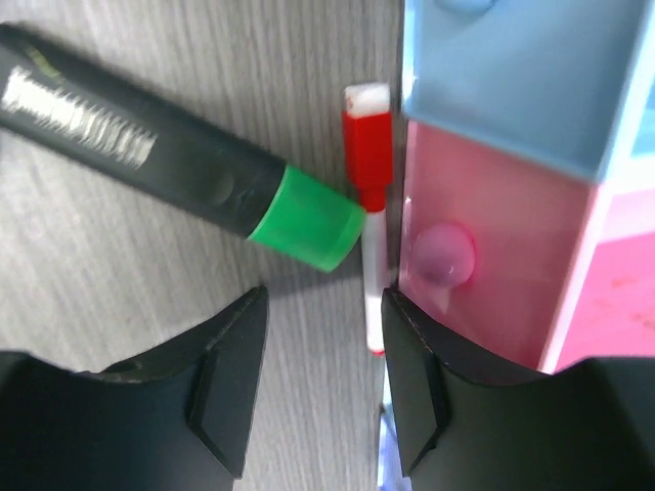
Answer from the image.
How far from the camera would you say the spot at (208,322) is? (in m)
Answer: 0.10 meters.
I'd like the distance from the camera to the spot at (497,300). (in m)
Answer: 0.11 meters.
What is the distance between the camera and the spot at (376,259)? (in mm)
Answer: 155 millimeters.
